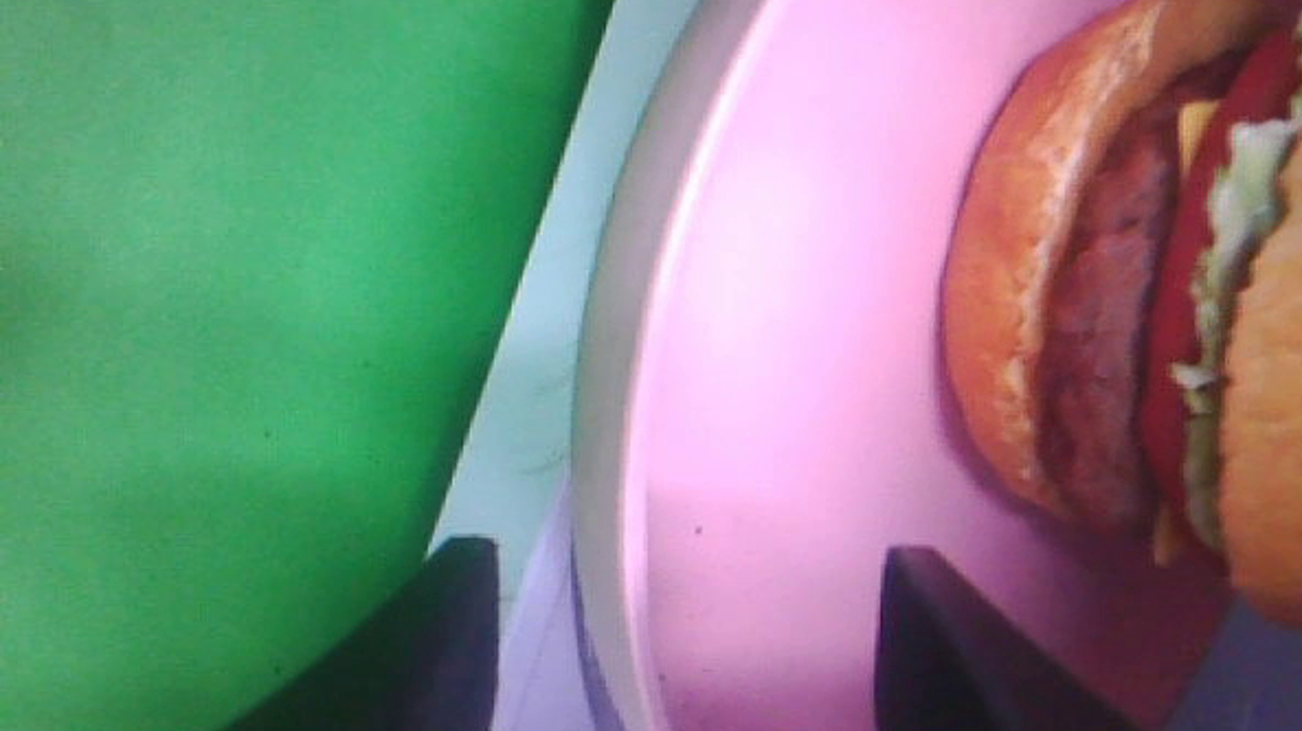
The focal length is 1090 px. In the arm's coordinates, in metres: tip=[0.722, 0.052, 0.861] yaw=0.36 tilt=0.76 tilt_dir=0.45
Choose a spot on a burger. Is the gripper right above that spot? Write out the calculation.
Burger: at (1173, 288)
Where the gripper would land: (325, 410)
Error right in the picture ≈ 0.115 m
Error up in the picture ≈ 0.016 m
Picture right, in the arm's axes = (cos(yaw), sin(yaw)) = (cos(0.36), sin(0.36)) = (0.936, 0.352)
Picture up, in the arm's axes = (-sin(yaw), cos(yaw)) = (-0.352, 0.936)
Move = error right × picture right + error up × picture up = 0.115 × (0.936, 0.352) + 0.016 × (-0.352, 0.936) = (0.102, 0.055) m
Goal = tip + move = (0.722, 0.052) + (0.102, 0.055) = (0.824, 0.107) m
Distance to move = √(0.102² + 0.055²) = 0.116 m
Lined up (within 0.02 m)? 0.116 ≥ 0.02, so no
